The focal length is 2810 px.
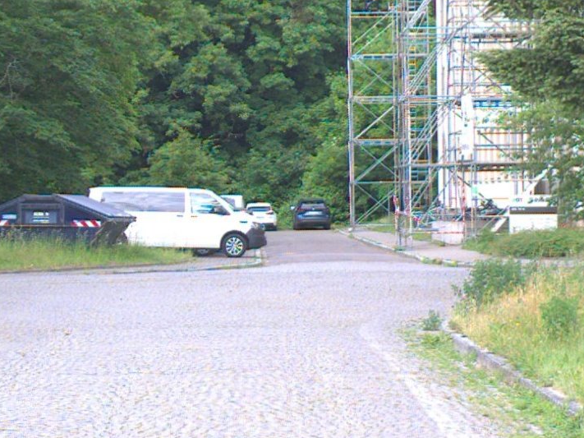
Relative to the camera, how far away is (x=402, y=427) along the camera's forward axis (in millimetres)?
20030

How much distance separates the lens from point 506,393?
23709mm

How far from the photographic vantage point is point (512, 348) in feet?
92.6

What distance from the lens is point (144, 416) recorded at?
20.4m

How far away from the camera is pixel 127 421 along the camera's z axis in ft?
64.4

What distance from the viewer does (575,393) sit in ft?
72.4

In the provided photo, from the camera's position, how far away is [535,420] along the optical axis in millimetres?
21397
